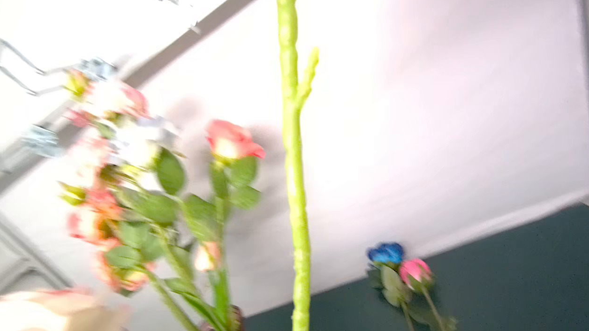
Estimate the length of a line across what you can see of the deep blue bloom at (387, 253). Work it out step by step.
Actual size ≈ 7.3 cm
Edges: (366, 253), (403, 253)
Size in the image = 403 − 366 = 37 px
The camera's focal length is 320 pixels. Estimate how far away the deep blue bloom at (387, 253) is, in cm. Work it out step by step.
Depth = focal length × actual size / size in the image = 320 × 7.3 / 37 = 63.1 cm
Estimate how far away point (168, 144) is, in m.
0.400
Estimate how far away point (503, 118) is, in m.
0.537
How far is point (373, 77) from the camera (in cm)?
52.5
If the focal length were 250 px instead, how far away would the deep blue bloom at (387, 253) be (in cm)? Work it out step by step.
Depth = focal length × actual size / size in the image = 250 × 7.3 / 37 = 49.3 cm
